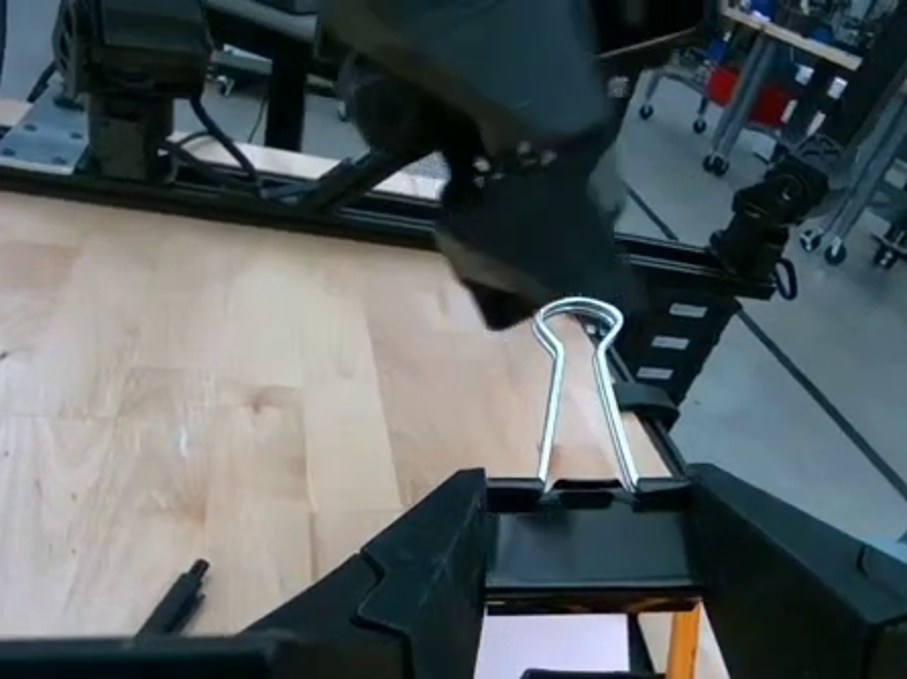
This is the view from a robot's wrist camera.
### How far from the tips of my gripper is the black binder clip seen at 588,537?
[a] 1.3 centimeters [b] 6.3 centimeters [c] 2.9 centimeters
[a] 1.3 centimeters

